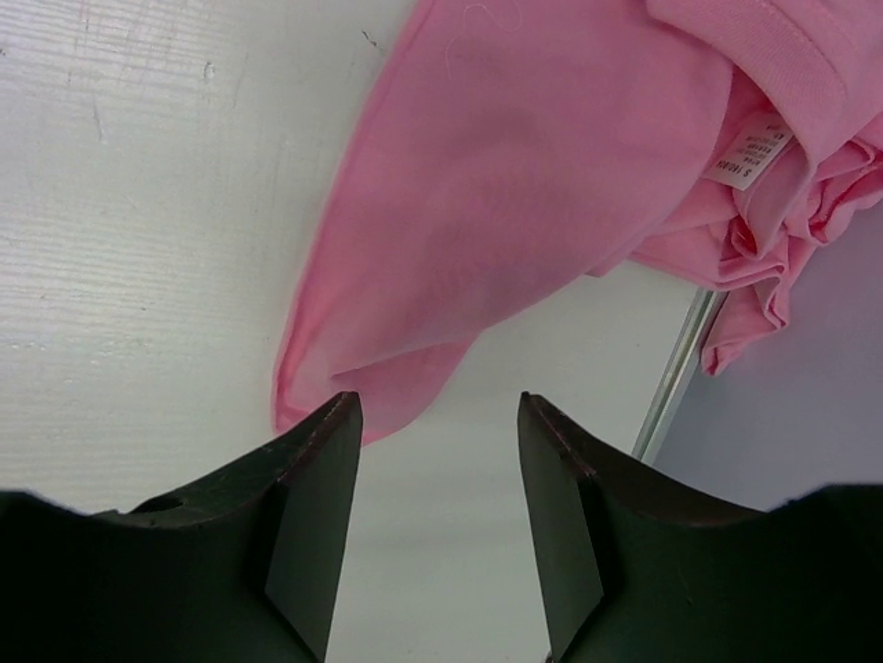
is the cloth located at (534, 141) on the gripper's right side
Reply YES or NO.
YES

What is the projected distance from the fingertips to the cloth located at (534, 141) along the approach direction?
around 9.0 centimetres

